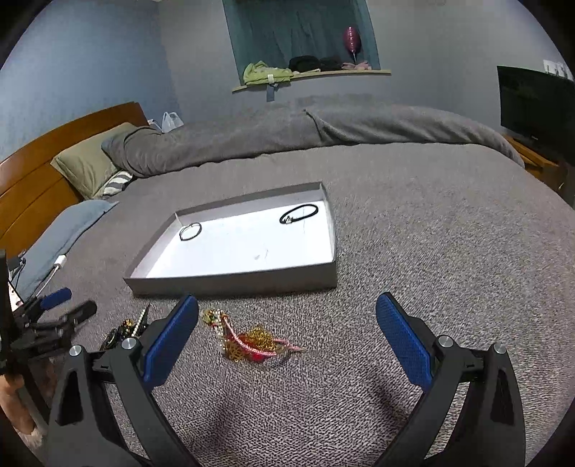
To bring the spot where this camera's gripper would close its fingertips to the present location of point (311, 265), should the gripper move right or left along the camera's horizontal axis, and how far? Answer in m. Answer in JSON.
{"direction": "right", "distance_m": 0.023}

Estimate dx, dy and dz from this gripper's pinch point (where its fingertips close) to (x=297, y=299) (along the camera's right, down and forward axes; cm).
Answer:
(1.1, 2.7, 8.5)

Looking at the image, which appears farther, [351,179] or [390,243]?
[351,179]

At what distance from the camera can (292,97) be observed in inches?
74.03

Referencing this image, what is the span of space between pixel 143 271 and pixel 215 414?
257 millimetres

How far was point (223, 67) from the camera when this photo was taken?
1.707 metres

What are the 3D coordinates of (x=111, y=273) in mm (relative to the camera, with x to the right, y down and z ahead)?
(-336, 73, 327)

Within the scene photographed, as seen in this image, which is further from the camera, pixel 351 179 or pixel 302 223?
pixel 351 179

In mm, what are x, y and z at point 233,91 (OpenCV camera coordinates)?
(-524, -1468, 1870)

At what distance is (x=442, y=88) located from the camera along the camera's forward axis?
4.818 ft

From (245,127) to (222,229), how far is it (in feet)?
1.846

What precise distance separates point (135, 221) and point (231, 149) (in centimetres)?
41.3

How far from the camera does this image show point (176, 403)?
0.130 m

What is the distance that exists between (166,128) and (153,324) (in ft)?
7.212

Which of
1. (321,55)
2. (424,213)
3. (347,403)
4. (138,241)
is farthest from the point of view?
(321,55)

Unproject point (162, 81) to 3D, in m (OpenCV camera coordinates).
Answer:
(-1.264, -1.601, 1.607)

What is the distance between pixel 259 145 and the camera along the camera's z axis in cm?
69.9

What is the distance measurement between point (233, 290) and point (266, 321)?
0.174 ft

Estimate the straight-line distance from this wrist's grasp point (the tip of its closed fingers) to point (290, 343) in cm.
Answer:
7.1

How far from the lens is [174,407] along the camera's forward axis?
126mm

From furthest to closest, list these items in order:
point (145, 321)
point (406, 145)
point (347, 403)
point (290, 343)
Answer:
point (406, 145) → point (145, 321) → point (290, 343) → point (347, 403)

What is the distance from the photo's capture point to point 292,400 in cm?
12.8

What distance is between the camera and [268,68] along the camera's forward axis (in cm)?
176.1

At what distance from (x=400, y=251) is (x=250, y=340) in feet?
0.612

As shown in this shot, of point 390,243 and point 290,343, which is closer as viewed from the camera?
point 290,343

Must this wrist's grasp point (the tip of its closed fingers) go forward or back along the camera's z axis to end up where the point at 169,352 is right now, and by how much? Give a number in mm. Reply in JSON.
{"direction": "back", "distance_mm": 57}

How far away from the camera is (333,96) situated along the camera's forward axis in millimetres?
1039
